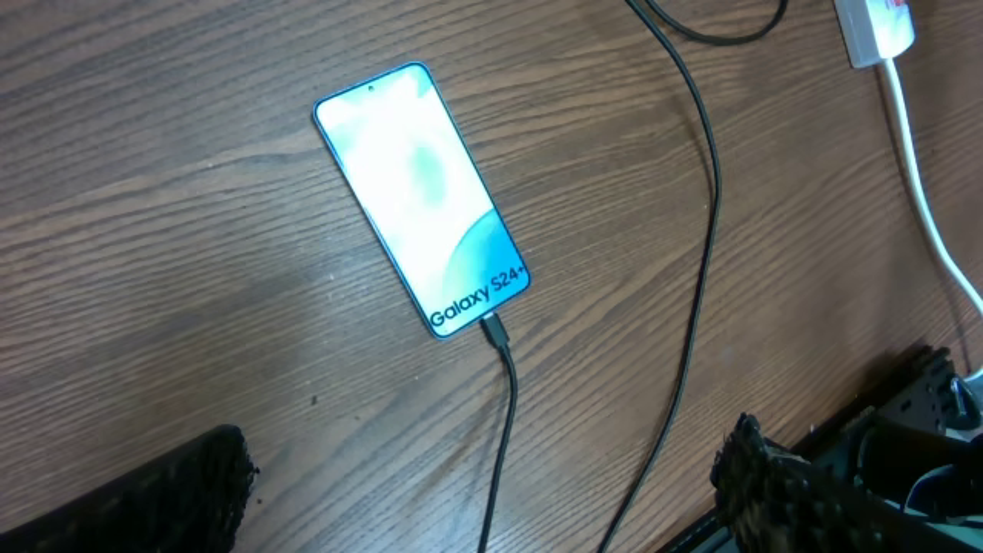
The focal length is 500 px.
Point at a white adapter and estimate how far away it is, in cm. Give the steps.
Location: (879, 46)
Edge pixels: (843, 33), (913, 33)
Apparent size = 913 − 843 = 70 px
True size ≈ 5.9 cm
Depth = focal length × true size ÷ apparent size = 500 × 5.9 ÷ 70 = 42.1 cm
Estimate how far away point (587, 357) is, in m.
0.35
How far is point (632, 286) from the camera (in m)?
0.37
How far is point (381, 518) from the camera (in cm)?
30.3
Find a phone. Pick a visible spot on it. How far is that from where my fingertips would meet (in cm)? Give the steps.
Where the fingertips would meet: at (488, 454), depth ≈ 9.5 cm
Phone: at (384, 122), depth ≈ 29.4 cm
Forward = object depth − fingertip depth = 29.4 − 9.5 = 19.9 cm
Right of the fingertips ≈ -6.3 cm
Down from the fingertips ≈ -12.5 cm
Distance = √(forward² + right² + down²) = √(19.9² + (-6.3)² + (-12.5)²) = 24.3 cm
